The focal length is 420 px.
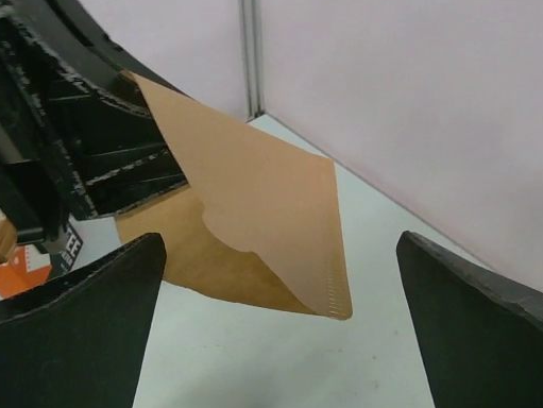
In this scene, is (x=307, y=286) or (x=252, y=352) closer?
(x=307, y=286)

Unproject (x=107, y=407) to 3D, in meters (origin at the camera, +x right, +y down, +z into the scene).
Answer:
(-0.040, 0.050, 0.104)

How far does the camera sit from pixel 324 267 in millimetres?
147

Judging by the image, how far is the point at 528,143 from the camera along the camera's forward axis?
1.660 feet

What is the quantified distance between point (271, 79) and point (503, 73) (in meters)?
0.489

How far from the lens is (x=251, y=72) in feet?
2.909

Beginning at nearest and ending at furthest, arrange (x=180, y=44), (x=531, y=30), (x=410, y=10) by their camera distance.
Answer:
(x=531, y=30), (x=410, y=10), (x=180, y=44)

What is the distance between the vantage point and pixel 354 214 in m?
0.735

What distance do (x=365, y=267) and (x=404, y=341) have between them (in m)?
0.129

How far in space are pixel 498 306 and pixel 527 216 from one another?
56.8 cm

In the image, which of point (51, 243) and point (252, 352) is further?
point (252, 352)

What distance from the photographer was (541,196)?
0.529 metres

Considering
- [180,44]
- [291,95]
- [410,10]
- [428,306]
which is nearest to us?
[428,306]

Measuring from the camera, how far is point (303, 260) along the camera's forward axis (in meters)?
0.144

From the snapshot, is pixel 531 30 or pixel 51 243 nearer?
pixel 51 243

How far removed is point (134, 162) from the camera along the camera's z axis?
0.177m

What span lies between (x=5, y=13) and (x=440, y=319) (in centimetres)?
14.5

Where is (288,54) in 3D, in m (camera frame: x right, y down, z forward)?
(0.033, -0.286, 0.787)

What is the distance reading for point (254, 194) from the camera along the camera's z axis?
0.152 m

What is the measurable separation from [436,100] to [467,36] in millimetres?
101

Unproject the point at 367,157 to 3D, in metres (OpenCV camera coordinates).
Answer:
(0.176, -0.085, 0.759)

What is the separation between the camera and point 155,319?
613 mm

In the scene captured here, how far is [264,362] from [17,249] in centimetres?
35.9
